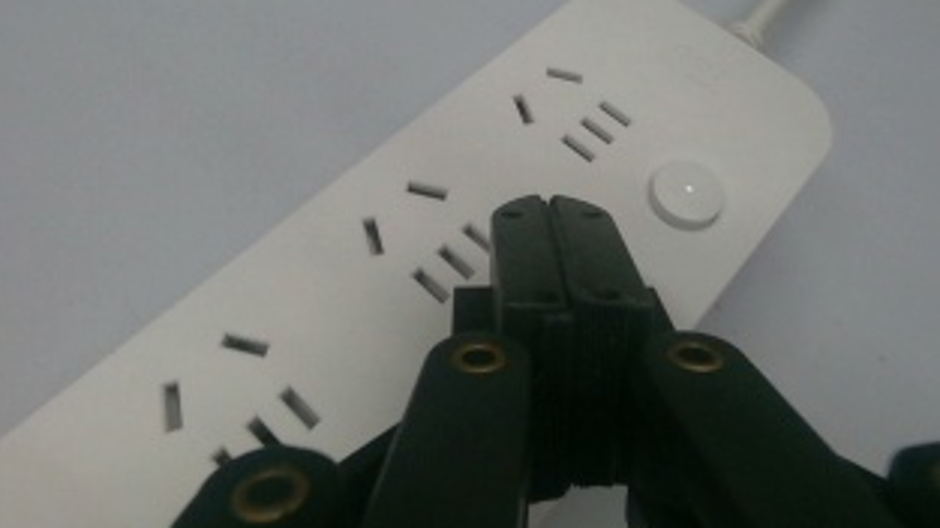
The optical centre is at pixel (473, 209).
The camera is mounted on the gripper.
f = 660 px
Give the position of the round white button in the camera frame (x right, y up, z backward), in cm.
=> 4.2, 0.2, -12.6
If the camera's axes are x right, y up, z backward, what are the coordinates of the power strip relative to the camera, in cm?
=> 3.4, 2.1, -13.8
